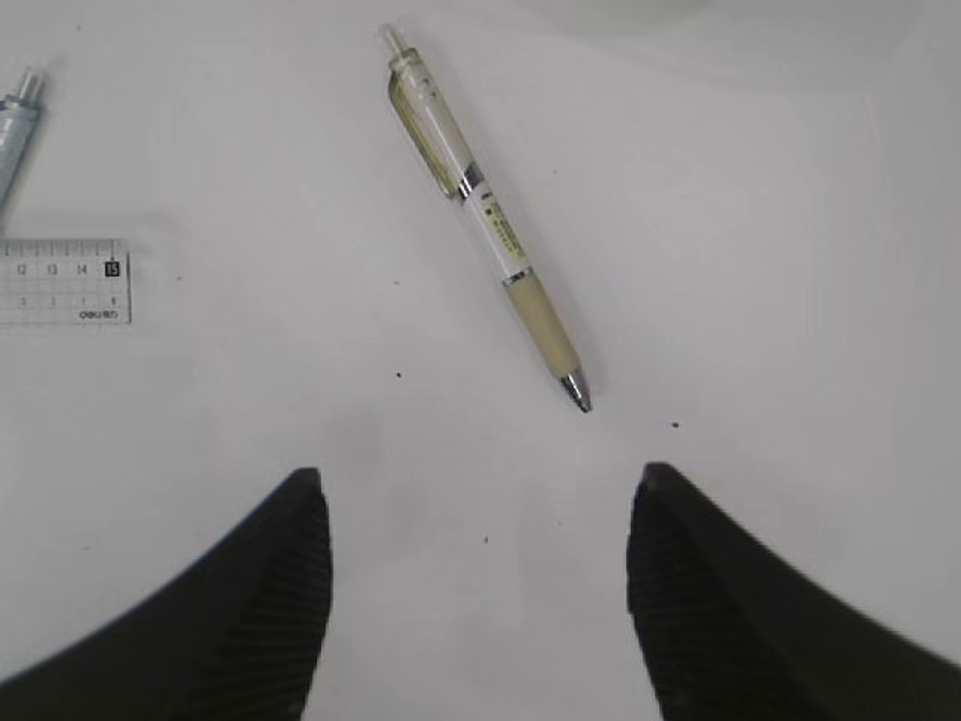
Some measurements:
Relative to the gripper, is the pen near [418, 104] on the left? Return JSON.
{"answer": true}
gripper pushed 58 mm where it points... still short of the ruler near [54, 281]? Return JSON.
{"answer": true}
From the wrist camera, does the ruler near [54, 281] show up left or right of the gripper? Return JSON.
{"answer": "left"}
